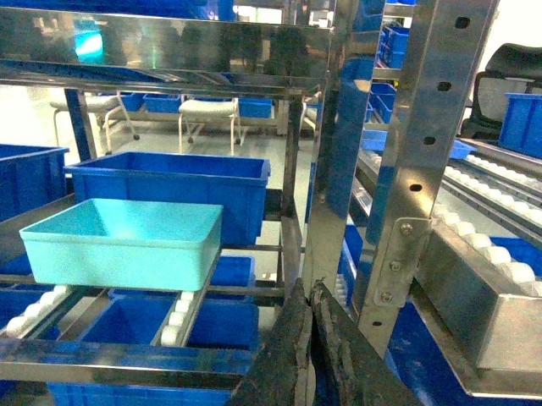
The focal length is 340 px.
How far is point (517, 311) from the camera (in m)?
0.249
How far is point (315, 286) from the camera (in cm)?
9.3
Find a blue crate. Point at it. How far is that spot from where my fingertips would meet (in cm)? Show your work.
Where the fingertips would meet: pixel (307, 286), depth ≈ 10.1 cm
Blue crate: pixel (221, 188), depth ≈ 82.2 cm
Ahead = object depth - fingertip depth = 82.2 - 10.1 = 72.1 cm
Right of the fingertips ≈ -14.3 cm
Down from the fingertips ≈ -7.6 cm
Total distance = √(ahead² + right² + down²) = √(72.1² + (-14.3)² + (-7.6)²) = 73.9 cm
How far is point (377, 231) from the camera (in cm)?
37.8
